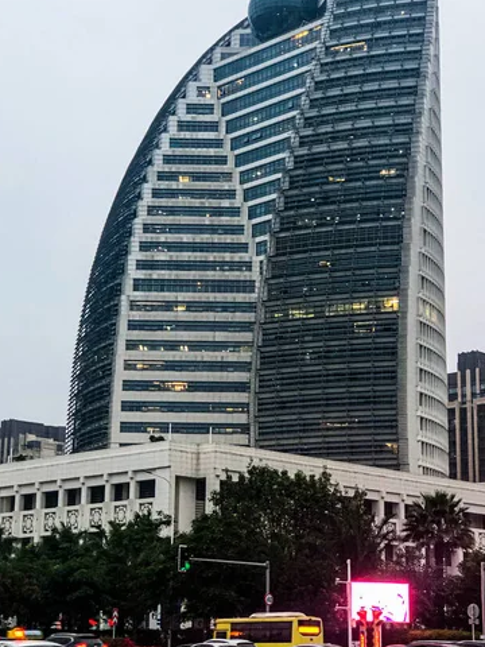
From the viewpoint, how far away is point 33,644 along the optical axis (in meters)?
28.1

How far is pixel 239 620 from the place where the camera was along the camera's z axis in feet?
216

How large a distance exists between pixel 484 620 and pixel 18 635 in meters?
42.9

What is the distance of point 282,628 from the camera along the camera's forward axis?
62.9 metres

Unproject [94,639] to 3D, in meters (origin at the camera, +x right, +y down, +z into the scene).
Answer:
(-7.12, 15.28, 56.02)

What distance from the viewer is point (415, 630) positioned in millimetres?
77388

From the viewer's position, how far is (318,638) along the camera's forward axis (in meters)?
62.3

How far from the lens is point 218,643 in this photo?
175ft

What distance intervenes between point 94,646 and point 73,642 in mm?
1099

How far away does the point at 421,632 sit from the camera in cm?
7357

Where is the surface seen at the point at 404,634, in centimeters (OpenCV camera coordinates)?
(1049, 2007, 7453)

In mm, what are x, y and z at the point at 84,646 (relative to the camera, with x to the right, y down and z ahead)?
(-7448, 15199, 54587)

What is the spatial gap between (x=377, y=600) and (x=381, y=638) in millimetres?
5669

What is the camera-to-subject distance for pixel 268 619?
64198 mm

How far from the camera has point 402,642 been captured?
242 ft
